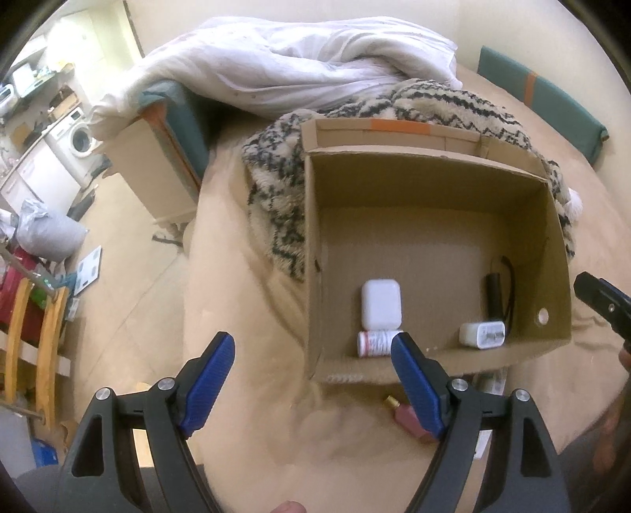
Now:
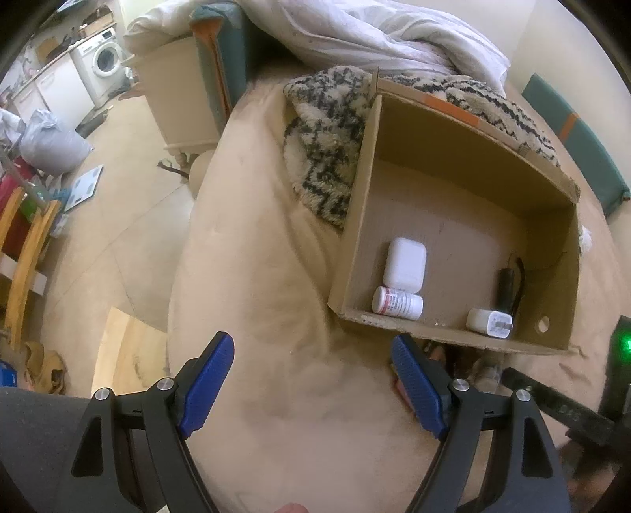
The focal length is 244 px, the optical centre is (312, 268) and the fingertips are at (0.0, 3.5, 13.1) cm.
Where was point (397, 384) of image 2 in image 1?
[396, 416]
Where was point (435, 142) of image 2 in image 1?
[379, 178]
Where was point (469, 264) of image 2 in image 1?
[449, 282]
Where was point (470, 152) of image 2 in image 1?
[417, 176]
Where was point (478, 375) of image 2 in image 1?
[478, 387]
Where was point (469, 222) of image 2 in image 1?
[440, 240]
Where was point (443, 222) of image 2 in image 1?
[412, 249]
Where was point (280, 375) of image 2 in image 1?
[284, 428]
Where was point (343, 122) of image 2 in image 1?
[294, 179]
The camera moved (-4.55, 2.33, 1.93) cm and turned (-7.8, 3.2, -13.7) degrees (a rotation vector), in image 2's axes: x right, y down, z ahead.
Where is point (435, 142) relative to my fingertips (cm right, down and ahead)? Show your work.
Same point in image 1: (379, 178)
Lens distortion: too large to triangulate
Depth by eye ≈ 19.9 cm
Right of the camera ≈ 12.4 cm
Down from the camera ≈ -12.8 cm
From the fingertips = (right, down, depth) - fingertips = (12.4, -12.8, 19.9) - (0.0, 3.5, 13.1) = (12.4, -16.3, 6.8) cm
Would the fingertips close on that exact spot? no
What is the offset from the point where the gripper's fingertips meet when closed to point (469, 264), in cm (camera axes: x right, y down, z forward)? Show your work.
Same point in image 1: (449, 282)
Lens distortion: too large to triangulate
Depth by eye ≈ 25.4 cm
Right of the camera ≈ 19.3 cm
Down from the camera ≈ -0.6 cm
From the fingertips = (right, down, depth) - fingertips = (19.3, -0.6, 25.4) - (0.0, 3.5, 13.1) = (19.3, -4.1, 12.3) cm
Would the fingertips close on that exact spot? no
